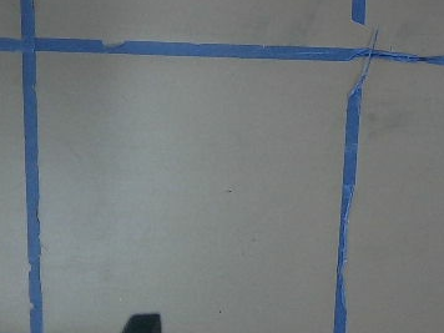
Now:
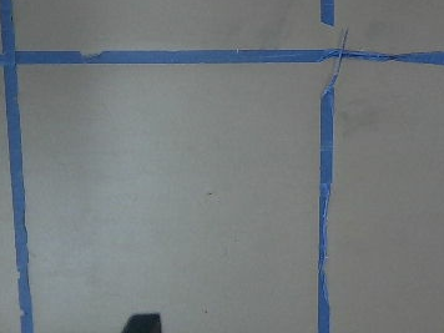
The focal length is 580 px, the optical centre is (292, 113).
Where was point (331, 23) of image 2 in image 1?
[361, 21]
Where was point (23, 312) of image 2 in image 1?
[33, 305]
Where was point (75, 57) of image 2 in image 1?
[96, 46]
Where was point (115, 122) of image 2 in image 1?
[135, 115]
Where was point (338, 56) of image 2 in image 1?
[368, 56]
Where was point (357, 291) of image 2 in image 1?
[375, 296]
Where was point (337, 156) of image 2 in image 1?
[361, 158]
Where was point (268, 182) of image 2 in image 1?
[290, 182]
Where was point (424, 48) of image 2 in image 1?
out of view
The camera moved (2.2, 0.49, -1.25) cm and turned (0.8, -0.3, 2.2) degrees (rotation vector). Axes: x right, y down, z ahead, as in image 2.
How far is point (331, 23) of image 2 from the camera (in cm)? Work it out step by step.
Match in image 1: (361, 21)
Lens distortion: small
Without the rotation = (361, 21) rotated by (-0.8, 0.3, -2.2) degrees = (361, 27)
Shift in x = 361 − 331 = 30 px
Pixels from centre = 361 − 292 = 69 px
Depth = (focal length × move right − pixels from centre × move ahead) ÷ shift = (580 × 2.2 − 69 × (-1.25)) ÷ 30 = (1276 − (-86.25)) ÷ 30 = 1362.25 ÷ 30 = 45.4 cm
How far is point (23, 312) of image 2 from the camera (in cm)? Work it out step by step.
Match in image 1: (33, 305)
Lens distortion: small
Without the rotation = (33, 305) rotated by (-0.8, 0.3, -2.2) degrees = (43, 323)
Shift in x = 43 − 23 = 20 px
Pixels from centre = 43 − 292 = -249 px
Depth = (focal length × move right − pixels from centre × move ahead) ÷ shift = (580 × 2.2 − (-249) × (-1.25)) ÷ 20 = (1276 − 311.25) ÷ 20 = 964.75 ÷ 20 = 48.2 cm
